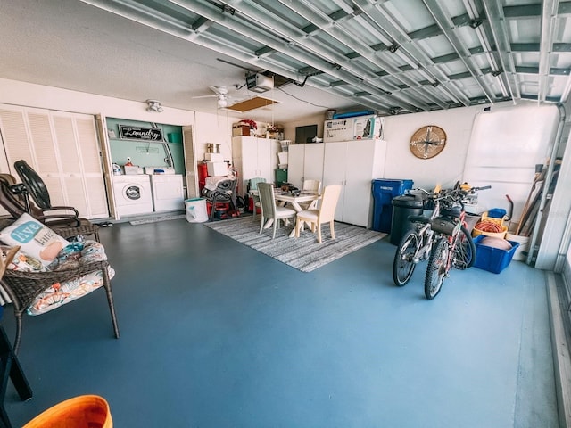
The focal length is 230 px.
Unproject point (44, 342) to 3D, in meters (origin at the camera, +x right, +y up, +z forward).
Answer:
(-1.73, -0.92, 1.65)

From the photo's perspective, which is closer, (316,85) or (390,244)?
(316,85)

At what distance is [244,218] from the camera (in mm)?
5422

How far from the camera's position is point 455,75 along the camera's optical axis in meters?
2.71

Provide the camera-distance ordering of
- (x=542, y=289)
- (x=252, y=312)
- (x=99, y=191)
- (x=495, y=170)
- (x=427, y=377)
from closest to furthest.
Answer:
1. (x=427, y=377)
2. (x=252, y=312)
3. (x=542, y=289)
4. (x=495, y=170)
5. (x=99, y=191)

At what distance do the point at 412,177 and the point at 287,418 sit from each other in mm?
4407

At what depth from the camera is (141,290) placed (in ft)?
7.72

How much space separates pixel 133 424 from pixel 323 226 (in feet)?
13.2

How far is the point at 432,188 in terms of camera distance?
166 inches

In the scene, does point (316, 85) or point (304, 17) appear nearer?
point (304, 17)

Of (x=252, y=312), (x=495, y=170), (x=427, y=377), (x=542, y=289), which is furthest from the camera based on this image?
(x=495, y=170)

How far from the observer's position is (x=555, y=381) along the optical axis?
1.39 meters

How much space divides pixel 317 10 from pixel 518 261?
384 centimetres

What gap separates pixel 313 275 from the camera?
2674 mm

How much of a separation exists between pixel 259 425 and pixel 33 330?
1909 mm

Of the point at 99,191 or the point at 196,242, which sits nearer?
the point at 196,242

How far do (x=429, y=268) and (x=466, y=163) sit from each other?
2.75m

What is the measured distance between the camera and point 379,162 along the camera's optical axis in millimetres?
4559

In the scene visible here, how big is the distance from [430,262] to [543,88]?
2444 millimetres

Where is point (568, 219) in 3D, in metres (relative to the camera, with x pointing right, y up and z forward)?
(3.20, -0.07, 2.60)

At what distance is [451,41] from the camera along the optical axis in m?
1.84

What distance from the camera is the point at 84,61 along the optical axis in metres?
2.97

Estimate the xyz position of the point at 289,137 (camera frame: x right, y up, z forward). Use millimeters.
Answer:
(119, 2255, 6801)
